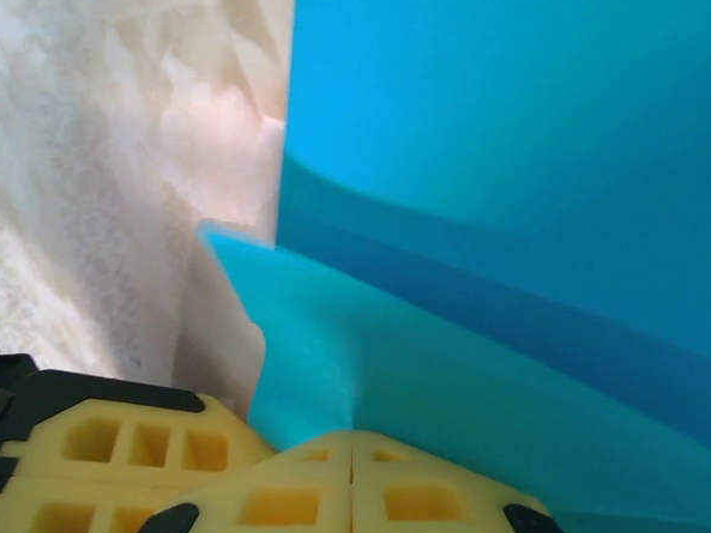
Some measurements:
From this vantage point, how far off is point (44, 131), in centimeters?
14.1 centimeters
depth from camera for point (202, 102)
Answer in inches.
3.6 inches
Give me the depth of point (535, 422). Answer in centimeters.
6.5 centimeters
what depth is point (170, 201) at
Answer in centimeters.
11.1 centimeters
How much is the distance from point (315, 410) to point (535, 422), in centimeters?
4.6 centimeters
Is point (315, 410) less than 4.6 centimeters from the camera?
no
